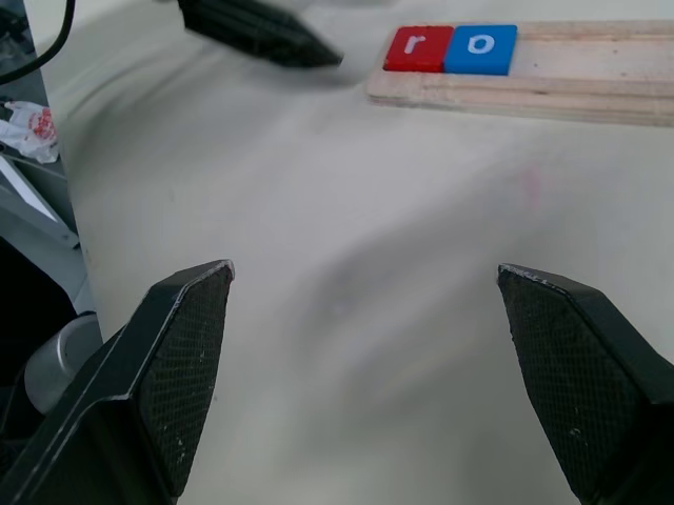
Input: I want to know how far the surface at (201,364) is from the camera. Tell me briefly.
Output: Its depth is about 7.9 cm.
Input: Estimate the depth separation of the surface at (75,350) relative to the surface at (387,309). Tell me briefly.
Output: Roughly 18.3 cm farther from the camera.
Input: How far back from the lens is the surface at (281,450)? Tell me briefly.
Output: 13.4 cm.
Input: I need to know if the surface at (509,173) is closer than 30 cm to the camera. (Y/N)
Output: Y
